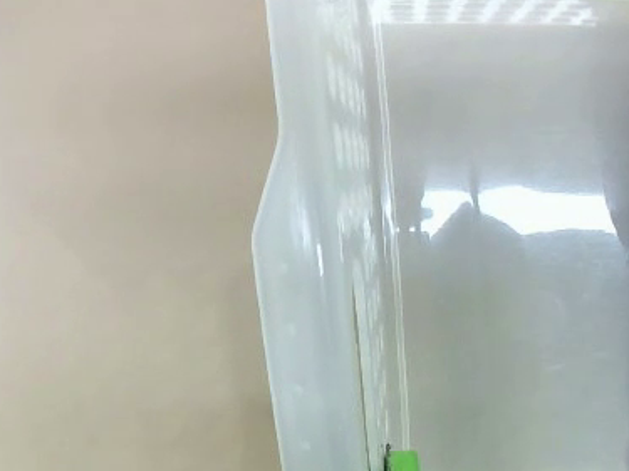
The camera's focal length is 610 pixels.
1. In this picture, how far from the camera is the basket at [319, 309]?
That's 8.9 centimetres.
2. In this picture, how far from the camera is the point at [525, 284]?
That's 16.2 centimetres.
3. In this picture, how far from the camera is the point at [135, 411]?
That's 19.8 centimetres.
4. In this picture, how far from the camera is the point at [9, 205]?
That's 19.4 centimetres.
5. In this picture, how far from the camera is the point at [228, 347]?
That's 18.8 centimetres.
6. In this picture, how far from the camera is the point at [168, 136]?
That's 18.1 centimetres.
